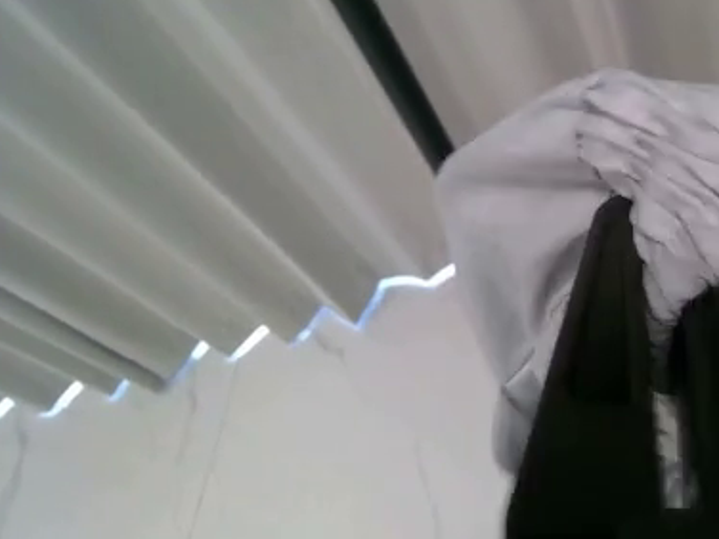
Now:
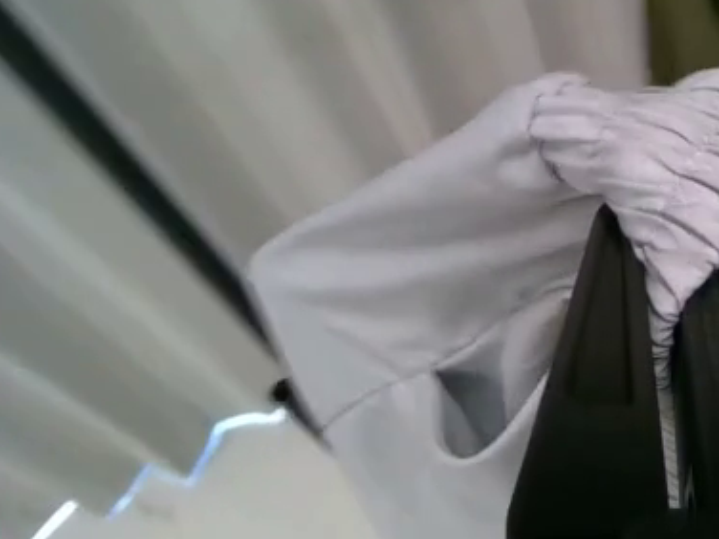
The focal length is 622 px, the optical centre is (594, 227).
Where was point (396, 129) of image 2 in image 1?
[579, 10]
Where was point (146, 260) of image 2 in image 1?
[335, 121]
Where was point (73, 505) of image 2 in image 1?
[266, 329]
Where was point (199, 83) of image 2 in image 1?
out of view
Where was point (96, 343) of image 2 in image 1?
[290, 192]
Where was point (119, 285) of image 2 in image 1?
[312, 142]
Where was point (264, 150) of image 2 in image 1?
[449, 22]
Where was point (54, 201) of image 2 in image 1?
[264, 56]
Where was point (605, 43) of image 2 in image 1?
out of view
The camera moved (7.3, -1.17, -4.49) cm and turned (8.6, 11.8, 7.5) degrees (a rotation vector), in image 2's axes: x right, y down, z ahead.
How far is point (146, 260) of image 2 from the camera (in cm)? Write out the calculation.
In image 1: (335, 121)
Lens distortion: too large to triangulate
Depth by eye ~ 107.8 cm
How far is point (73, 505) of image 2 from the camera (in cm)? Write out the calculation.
In image 1: (266, 329)
Lens distortion: too large to triangulate
Depth by eye ~ 132.1 cm
